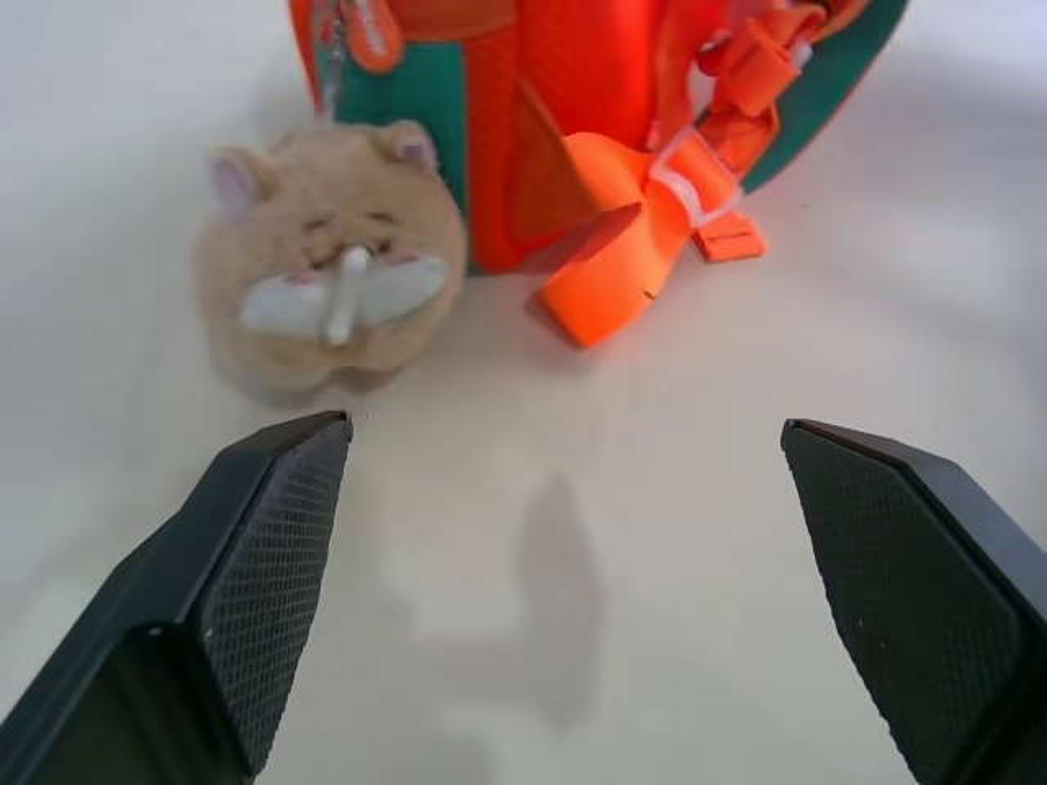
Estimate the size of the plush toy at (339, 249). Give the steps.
Actual span: about 7.3 cm
Edge pixels: (199, 280), (461, 223)
Span in pixels = sqrt((461 - 199)^2 + (280 - 223)^2) = 268 px
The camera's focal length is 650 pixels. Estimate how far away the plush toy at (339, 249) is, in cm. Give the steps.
Depth = focal length * actual span / span in pixels = 650 * 7.3 / 268 = 17.7 cm
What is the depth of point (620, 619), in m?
0.175
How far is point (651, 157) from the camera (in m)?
0.216
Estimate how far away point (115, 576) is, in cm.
6.2
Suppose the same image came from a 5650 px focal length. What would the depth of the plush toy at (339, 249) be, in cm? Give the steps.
Depth = focal length * actual span / span in pixels = 5650 * 7.3 / 268 = 153.9 cm
